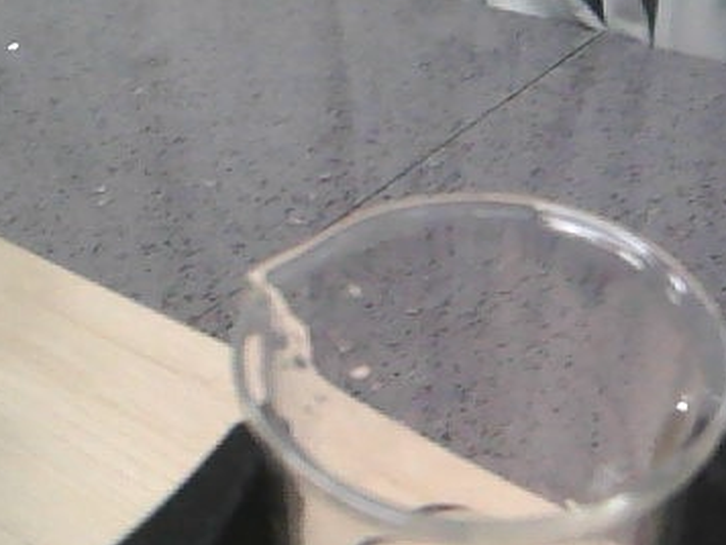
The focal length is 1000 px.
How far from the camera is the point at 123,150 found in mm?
440

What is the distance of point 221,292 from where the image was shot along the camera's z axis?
0.35 metres

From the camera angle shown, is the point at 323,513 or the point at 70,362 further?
the point at 70,362

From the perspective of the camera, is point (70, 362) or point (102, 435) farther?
point (70, 362)

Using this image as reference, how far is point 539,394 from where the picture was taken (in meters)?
0.14

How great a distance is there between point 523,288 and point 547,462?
1.40 inches

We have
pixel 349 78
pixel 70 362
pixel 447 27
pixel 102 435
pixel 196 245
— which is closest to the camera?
pixel 102 435

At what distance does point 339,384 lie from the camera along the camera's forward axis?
12.3cm

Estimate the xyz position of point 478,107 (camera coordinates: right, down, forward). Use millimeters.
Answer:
(54, -78, 463)

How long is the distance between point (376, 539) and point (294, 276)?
31 mm

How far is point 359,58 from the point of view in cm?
51.6

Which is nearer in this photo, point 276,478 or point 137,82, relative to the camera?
point 276,478

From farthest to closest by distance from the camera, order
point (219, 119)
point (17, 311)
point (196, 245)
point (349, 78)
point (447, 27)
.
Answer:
point (447, 27), point (349, 78), point (219, 119), point (196, 245), point (17, 311)

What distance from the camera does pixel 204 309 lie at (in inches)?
13.52

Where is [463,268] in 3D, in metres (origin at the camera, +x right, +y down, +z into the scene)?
(0.012, 0.000, 0.117)

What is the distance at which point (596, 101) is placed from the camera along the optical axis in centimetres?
46.3

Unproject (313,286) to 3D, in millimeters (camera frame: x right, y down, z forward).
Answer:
(-5, 2, 110)

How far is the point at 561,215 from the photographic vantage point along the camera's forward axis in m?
0.11

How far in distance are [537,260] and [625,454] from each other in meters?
0.03

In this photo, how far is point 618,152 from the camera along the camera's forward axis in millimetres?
420

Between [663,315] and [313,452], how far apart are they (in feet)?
0.15

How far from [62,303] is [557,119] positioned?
0.768 ft

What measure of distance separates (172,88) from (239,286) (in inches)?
6.78
